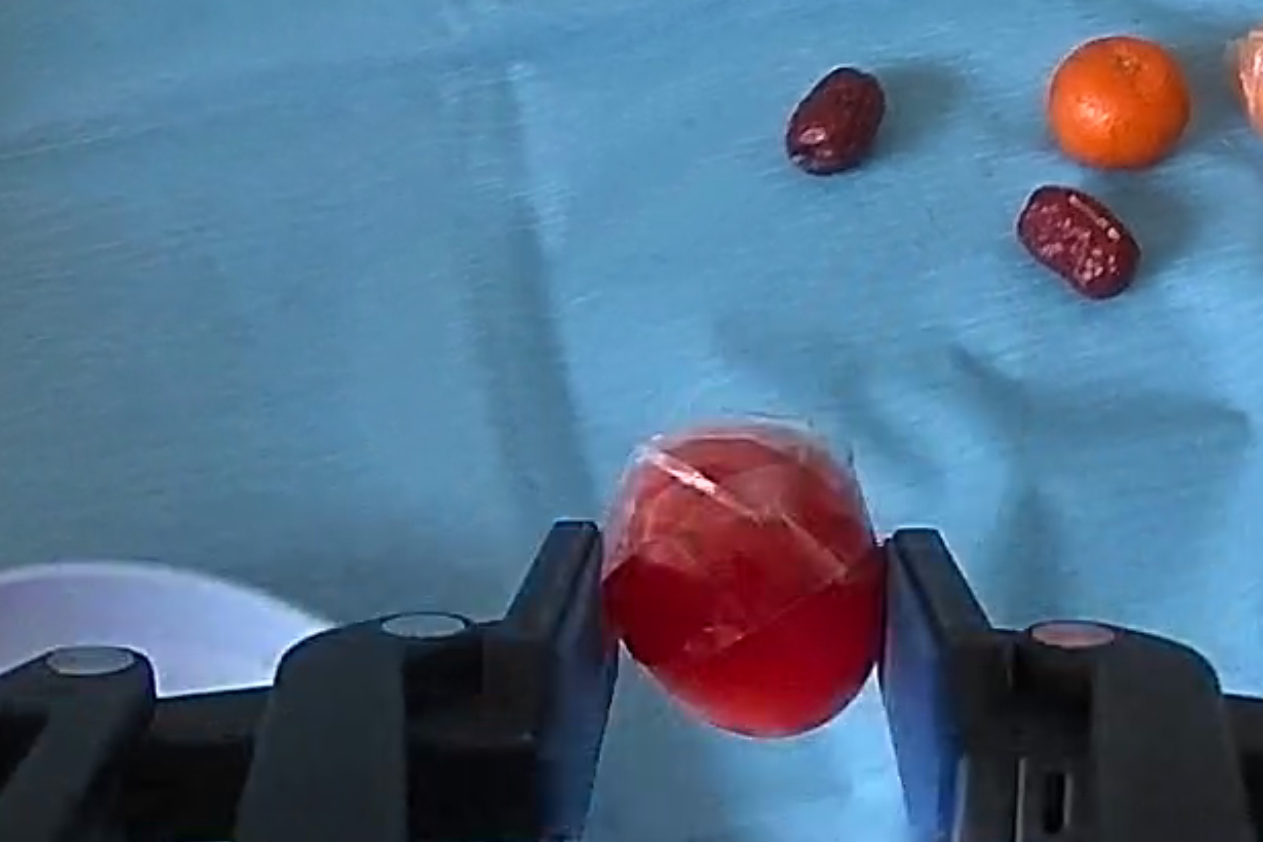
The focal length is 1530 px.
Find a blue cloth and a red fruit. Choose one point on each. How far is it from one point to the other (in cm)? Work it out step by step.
Blue cloth: pixel (290, 206), depth ≈ 38.4 cm
Red fruit: pixel (748, 586), depth ≈ 13.9 cm
Offset in the image plane ≈ 12.4 cm
Depth offset = 38.4 - 13.9 = 24.5 cm
Straight-line distance = √(offset in the image plane² + depth offset²) = √(12.4² + 24.5²) = 27.5 cm
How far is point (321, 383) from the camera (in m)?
0.354
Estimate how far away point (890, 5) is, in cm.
43.5
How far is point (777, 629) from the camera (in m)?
0.138
